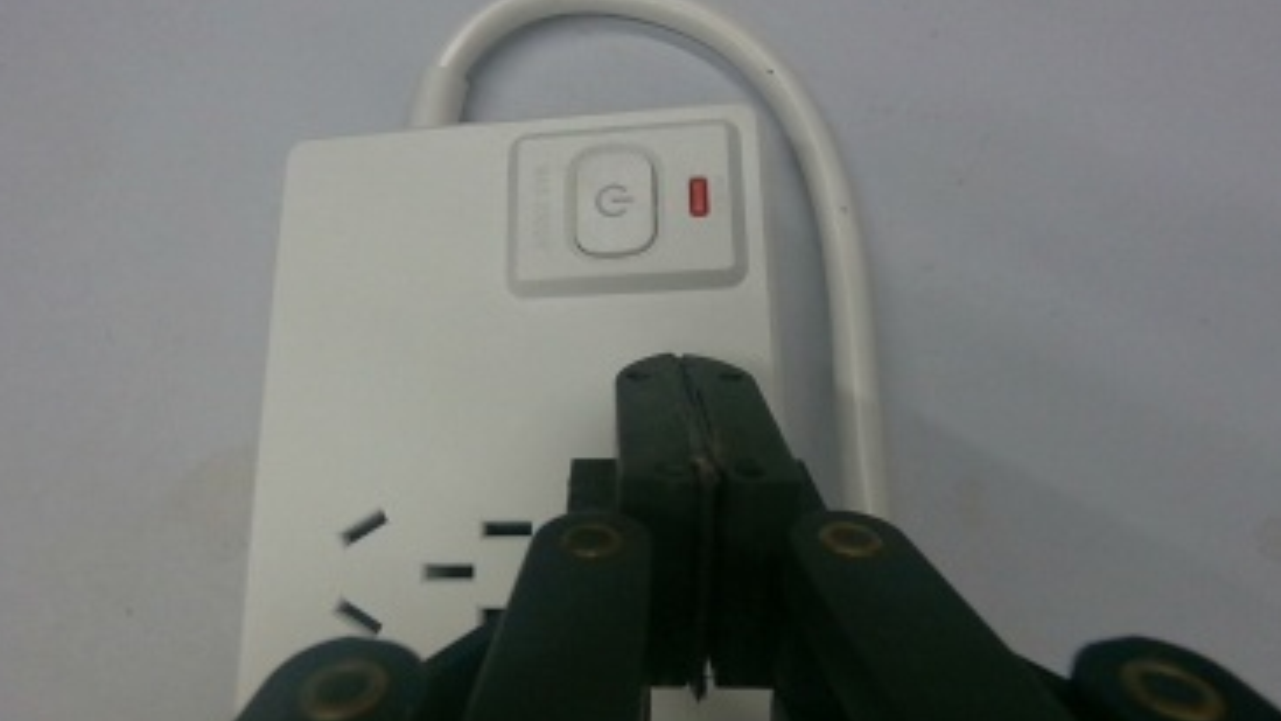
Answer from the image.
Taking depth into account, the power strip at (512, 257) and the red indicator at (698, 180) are 3cm apart.
